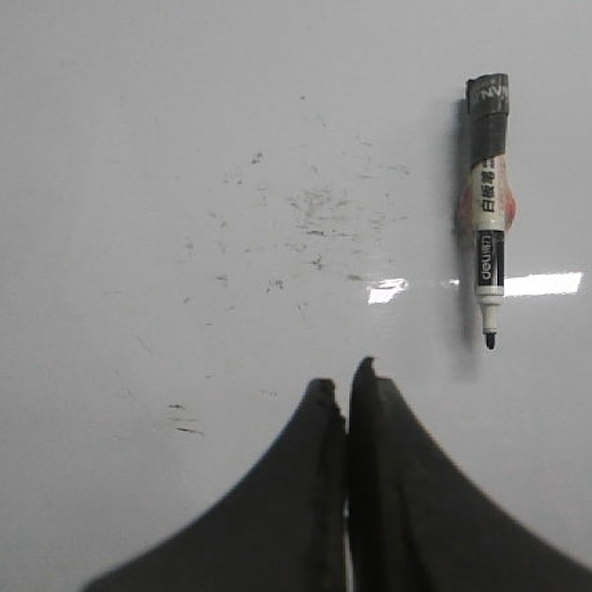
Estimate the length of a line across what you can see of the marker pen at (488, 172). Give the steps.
True size ≈ 13.6 cm
Endpoints: (487, 75), (490, 348)
Apparent size = √((490 - 487)² + (348 - 75)²) = 273 px
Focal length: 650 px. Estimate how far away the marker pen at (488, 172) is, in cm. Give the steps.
Depth = focal length × true size / apparent size = 650 × 13.6 / 273 = 32.4 cm
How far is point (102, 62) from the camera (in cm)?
35.0
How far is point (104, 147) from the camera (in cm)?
34.6
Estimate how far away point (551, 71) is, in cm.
35.5
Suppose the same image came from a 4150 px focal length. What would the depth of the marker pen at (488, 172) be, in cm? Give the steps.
Depth = focal length × true size / apparent size = 4150 × 13.6 / 273 = 206.7 cm
